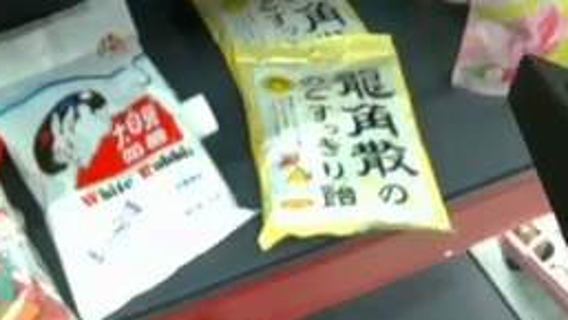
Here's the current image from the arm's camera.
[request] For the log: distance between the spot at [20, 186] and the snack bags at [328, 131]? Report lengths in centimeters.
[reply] ~22.9 centimeters.
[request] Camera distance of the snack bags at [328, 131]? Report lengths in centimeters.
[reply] ~55.2 centimeters.
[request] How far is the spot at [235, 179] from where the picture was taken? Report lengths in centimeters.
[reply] ~53.9 centimeters.
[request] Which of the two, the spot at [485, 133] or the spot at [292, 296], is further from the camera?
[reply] The spot at [485, 133].
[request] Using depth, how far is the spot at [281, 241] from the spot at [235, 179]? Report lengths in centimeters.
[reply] ~6.0 centimeters.
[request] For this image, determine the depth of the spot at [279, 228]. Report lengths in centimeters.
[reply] ~50.2 centimeters.
